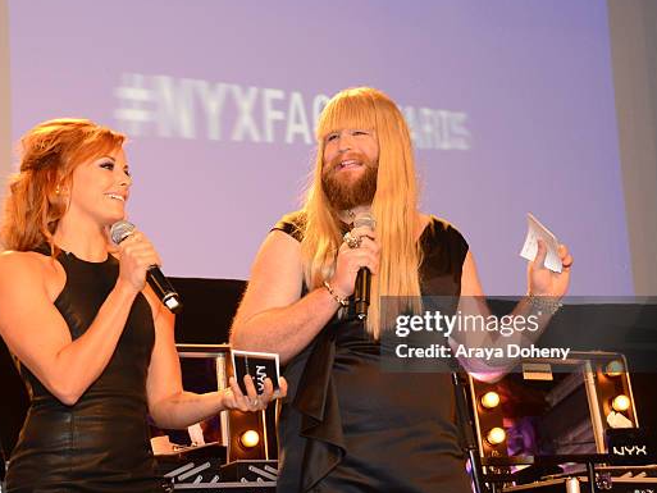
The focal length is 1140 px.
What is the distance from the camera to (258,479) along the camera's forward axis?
3.96 m

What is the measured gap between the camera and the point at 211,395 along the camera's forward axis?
8.06 ft

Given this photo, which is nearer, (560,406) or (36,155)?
(36,155)

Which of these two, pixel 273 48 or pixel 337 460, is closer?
pixel 337 460

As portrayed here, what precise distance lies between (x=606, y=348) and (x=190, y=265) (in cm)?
208

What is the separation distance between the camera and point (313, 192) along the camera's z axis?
8.33 ft

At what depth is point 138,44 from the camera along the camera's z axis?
447 centimetres

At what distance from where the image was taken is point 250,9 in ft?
15.4

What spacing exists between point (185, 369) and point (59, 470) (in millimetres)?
2237

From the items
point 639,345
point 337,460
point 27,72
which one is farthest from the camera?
point 639,345

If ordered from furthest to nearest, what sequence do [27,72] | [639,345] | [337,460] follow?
1. [639,345]
2. [27,72]
3. [337,460]

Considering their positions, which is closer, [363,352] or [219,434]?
[363,352]

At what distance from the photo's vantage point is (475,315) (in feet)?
8.44

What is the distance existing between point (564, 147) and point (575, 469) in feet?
5.98

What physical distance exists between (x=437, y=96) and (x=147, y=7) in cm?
127

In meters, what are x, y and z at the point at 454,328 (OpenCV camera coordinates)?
(0.28, 0.18, 2.53)

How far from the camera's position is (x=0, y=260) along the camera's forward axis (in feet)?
7.92

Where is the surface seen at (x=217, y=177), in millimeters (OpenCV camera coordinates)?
(-444, -276, 4556)

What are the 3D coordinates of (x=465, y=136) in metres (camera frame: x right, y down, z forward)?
(0.59, -0.47, 4.90)

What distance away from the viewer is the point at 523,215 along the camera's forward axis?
496 centimetres

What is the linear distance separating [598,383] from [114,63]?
2.30 meters

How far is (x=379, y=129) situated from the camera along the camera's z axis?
2.53 m

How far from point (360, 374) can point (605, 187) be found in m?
3.10
